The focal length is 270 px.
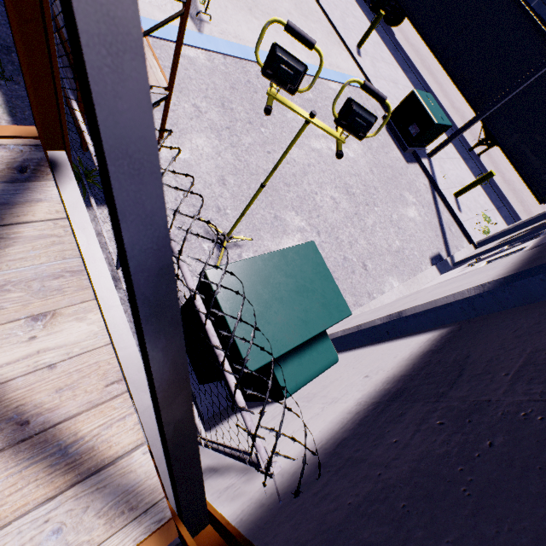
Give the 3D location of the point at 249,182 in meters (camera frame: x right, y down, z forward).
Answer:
(-0.44, -1.69, 5.07)

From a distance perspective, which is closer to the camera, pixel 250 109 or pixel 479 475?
pixel 479 475

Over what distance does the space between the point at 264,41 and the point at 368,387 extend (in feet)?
29.6

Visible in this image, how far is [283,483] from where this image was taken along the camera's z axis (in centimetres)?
113

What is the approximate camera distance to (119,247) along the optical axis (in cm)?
52

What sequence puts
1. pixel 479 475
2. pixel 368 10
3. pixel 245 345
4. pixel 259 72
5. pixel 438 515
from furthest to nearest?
pixel 368 10 > pixel 259 72 > pixel 245 345 > pixel 479 475 > pixel 438 515

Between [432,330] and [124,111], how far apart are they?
251cm

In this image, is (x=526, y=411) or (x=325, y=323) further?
(x=325, y=323)

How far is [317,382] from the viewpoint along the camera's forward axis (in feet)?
7.74

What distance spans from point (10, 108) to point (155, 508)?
488cm

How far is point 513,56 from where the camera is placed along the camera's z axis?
10.4 m

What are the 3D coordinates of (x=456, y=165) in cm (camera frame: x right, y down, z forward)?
(728, -427, 1080)

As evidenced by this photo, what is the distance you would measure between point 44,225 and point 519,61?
1582 centimetres

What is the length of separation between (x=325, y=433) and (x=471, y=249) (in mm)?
9429

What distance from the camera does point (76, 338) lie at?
3.54 feet

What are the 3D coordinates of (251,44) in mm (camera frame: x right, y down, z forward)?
(-555, -5822, 6965)

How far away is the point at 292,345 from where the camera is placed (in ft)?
7.58

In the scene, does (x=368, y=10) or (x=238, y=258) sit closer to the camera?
(x=238, y=258)

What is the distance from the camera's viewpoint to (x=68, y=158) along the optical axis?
1438mm

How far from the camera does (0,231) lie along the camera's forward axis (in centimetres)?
109

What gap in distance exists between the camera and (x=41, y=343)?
102 cm

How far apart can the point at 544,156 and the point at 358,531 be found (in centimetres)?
1497

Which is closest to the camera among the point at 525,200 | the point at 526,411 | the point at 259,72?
the point at 526,411
